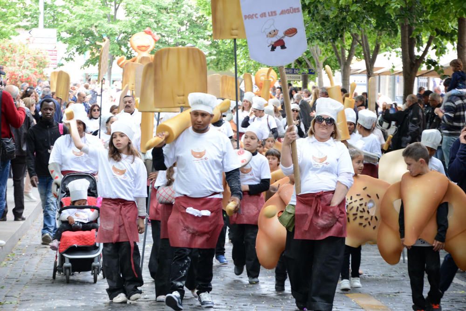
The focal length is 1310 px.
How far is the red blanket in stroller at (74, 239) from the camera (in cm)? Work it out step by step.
Endpoints: (59, 243), (96, 234)
Real span ≈ 40.6 cm
Span in the image = √((96 - 59)² + (243 - 234)²) = 38 px
Distance from the camera = focal length · real span / span in the image = 1310 · 40.6 / 38 = 1399.6 cm
